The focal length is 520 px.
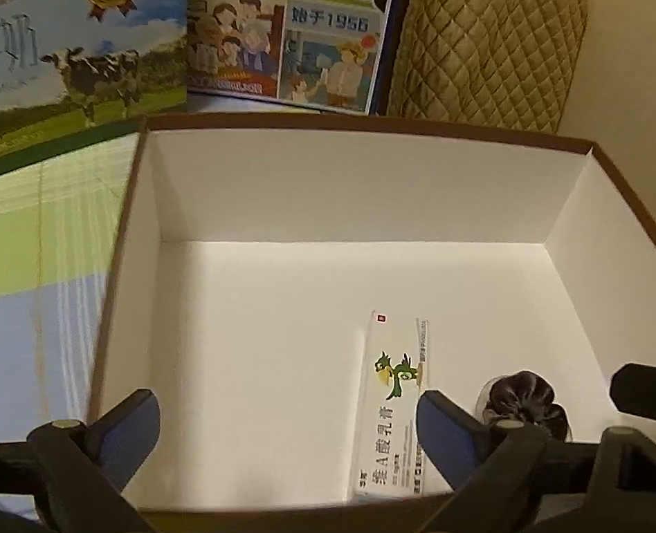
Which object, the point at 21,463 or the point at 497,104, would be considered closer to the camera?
the point at 21,463

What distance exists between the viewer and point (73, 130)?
0.434 metres

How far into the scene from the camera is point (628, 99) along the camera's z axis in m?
0.728

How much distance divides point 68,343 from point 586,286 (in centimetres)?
39.8

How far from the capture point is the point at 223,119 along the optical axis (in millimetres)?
320

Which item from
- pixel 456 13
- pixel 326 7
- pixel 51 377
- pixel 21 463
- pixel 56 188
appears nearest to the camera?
pixel 21 463

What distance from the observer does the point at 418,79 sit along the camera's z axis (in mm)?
652

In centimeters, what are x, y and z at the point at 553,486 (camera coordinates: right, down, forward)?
(4.3, 4.1, 8.4)

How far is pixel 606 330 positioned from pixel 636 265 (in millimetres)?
61

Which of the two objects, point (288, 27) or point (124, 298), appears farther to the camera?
point (288, 27)

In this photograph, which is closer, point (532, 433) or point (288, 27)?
point (532, 433)

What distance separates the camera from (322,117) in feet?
1.094

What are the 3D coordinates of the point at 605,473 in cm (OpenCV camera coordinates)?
(4.8, 3.5, 7.3)

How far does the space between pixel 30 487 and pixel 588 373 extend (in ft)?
1.270

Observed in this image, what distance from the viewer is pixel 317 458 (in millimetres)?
294

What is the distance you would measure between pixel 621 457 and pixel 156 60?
475 mm

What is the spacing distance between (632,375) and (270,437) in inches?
8.25

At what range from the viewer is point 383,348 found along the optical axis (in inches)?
12.67

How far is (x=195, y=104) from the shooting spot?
52.8cm

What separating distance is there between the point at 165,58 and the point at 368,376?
344 mm

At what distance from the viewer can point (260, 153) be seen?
0.340 m

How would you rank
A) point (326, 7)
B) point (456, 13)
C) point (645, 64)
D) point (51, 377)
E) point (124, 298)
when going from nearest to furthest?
point (124, 298), point (51, 377), point (326, 7), point (456, 13), point (645, 64)

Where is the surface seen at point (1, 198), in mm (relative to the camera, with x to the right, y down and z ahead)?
(-292, -64, 396)
